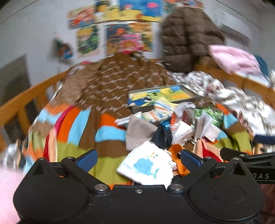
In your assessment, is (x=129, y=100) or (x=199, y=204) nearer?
(x=199, y=204)

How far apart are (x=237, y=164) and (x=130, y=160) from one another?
0.252 m

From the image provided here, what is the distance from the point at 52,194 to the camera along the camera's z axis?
4.2cm

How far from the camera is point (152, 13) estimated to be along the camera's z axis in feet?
3.819

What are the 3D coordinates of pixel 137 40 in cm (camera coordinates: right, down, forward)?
(-0.3, -79.8, 130.0)

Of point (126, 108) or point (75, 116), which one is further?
point (126, 108)

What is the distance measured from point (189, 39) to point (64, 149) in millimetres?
1123

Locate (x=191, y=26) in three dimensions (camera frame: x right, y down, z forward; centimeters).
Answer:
(43.4, -70.7, 82.2)

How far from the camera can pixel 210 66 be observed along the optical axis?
0.820 m

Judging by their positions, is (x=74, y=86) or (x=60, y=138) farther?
(x=74, y=86)

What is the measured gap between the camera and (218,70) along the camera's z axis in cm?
73.1

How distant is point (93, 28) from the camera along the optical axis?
3.736 feet

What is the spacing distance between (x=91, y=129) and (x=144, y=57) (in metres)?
0.833

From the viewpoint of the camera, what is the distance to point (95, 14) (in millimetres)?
1061

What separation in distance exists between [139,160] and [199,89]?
71.0 centimetres

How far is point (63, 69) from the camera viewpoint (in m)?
1.256

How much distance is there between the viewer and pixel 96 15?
3.501 feet
